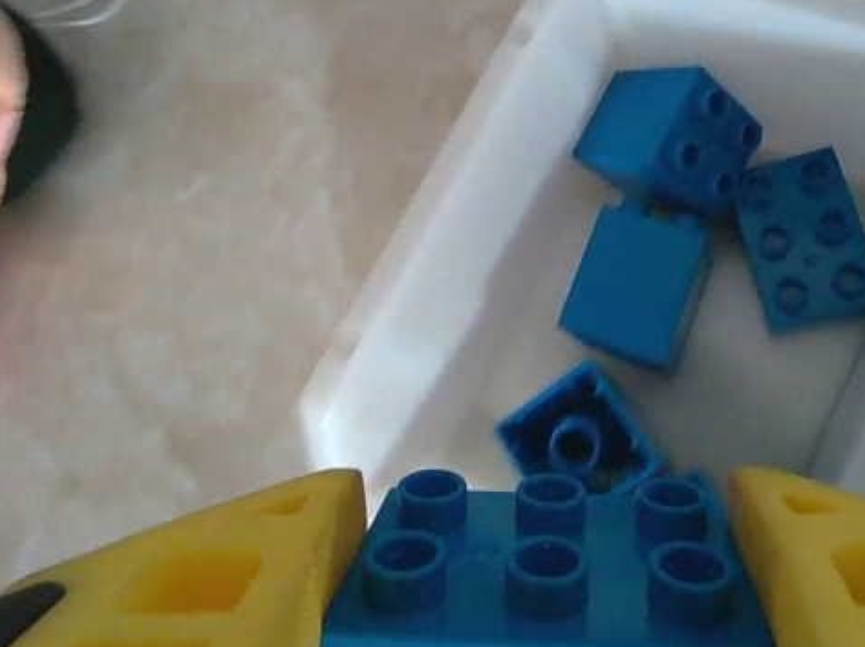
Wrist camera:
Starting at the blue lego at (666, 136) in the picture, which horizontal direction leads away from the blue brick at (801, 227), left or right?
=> left
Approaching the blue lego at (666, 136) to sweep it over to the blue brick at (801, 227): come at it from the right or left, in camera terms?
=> left
